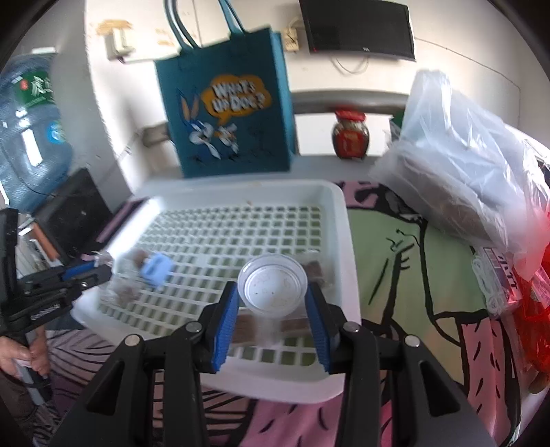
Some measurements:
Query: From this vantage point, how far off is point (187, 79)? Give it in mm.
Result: around 316mm
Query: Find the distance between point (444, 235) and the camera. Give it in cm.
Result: around 20.6cm
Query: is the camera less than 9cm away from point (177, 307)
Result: no
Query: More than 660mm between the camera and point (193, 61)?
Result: no
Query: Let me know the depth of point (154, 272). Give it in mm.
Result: around 200mm
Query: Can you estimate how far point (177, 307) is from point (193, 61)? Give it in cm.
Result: around 42.9cm
